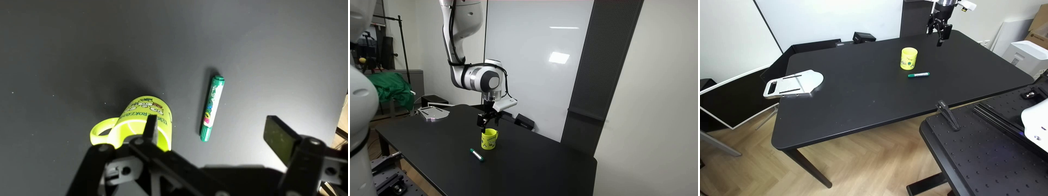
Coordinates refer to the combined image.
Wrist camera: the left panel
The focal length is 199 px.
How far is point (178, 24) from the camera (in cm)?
30.4
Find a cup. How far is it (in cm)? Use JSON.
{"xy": [140, 114], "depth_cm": 26.6}
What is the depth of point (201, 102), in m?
0.34
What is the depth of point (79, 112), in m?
0.36
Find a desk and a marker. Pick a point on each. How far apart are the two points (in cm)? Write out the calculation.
Desk: at (258, 68), depth ≈ 32.1 cm
Marker: at (212, 104), depth ≈ 32.3 cm
Offset in the image plane ≈ 9.3 cm
Depth offset = 32.3 − 32.1 = 0.2 cm
Distance = √(offset in the image plane² + depth offset²) = √(9.3² + 0.2²) = 9.3 cm
